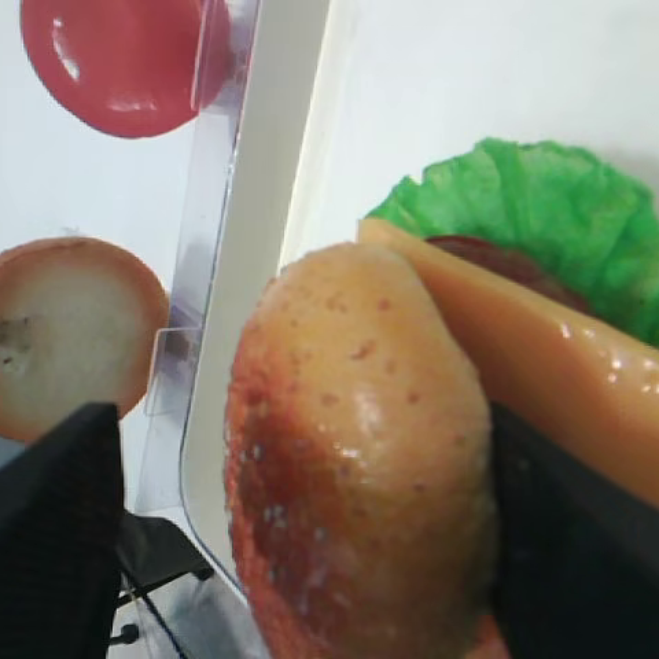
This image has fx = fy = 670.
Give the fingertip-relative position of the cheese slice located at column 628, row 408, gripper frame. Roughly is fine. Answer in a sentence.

In the tool frame, the cheese slice located at column 628, row 408 is offset from the fingertips by 56 mm right, 11 mm up and 6 mm back.

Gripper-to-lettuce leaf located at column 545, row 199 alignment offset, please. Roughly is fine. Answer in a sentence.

To aim the arm at the lettuce leaf located at column 545, row 199, jog it 60 mm right and 34 mm up.

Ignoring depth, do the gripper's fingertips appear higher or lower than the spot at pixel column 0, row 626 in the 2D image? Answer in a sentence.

In the 2D image, the gripper's fingertips appear higher than the spot at pixel column 0, row 626.

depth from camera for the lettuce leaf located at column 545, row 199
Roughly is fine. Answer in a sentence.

The lettuce leaf located at column 545, row 199 has a depth from the camera of 157 mm.

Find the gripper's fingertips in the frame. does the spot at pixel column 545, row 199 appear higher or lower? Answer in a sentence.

In the frame, the spot at pixel column 545, row 199 appears higher than the gripper's fingertips.

